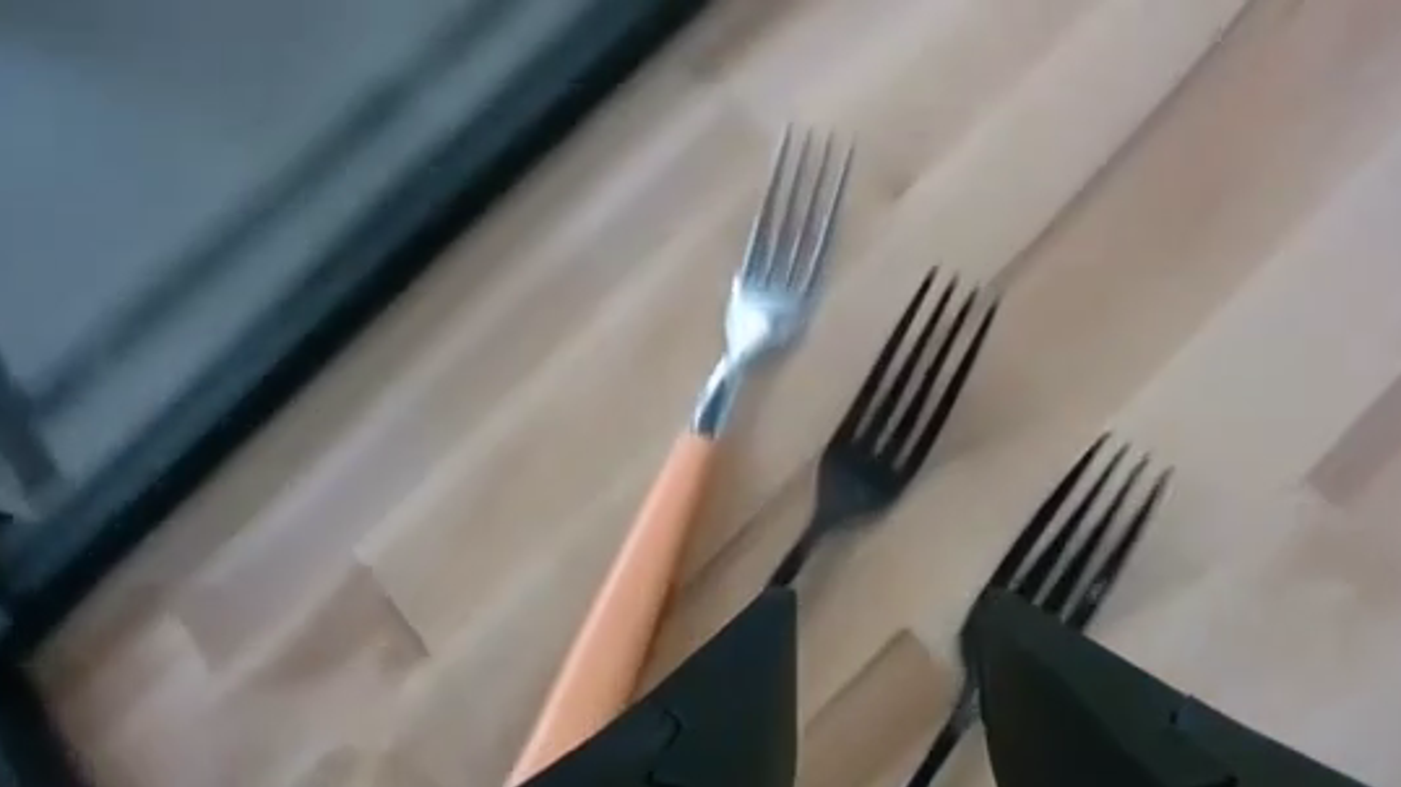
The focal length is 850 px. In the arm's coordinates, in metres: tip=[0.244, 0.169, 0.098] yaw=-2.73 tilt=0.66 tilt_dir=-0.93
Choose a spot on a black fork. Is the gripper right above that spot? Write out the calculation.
Black fork: at (897, 405)
Going straight down, the gripper lands at: (929, 677)
Offset right in the image ≈ -0.005 m
Offset up in the image ≈ 0.072 m
Image right, in the arm's axes = (cos(yaw), sin(yaw)) = (cos(-2.73), sin(-2.73)) = (-0.916, -0.400)
Image up, in the arm's axes = (-sin(yaw), cos(yaw)) = (0.400, -0.916)
Move = offset right · image right + offset up · image up = -0.005 · (-0.916, -0.400) + 0.072 · (0.400, -0.916) = (0.033, -0.064) m
Target = tip + move = (0.244, 0.169) + (0.033, -0.064) = (0.277, 0.105) m
Distance to move = √(0.033² + (-0.064)²) = 0.072 m
Lined up (within 0.02 m)? 0.072 ≥ 0.02, so no
